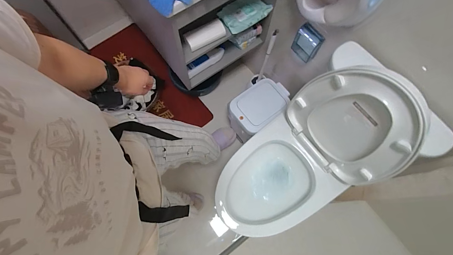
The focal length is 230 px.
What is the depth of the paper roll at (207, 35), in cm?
90.6
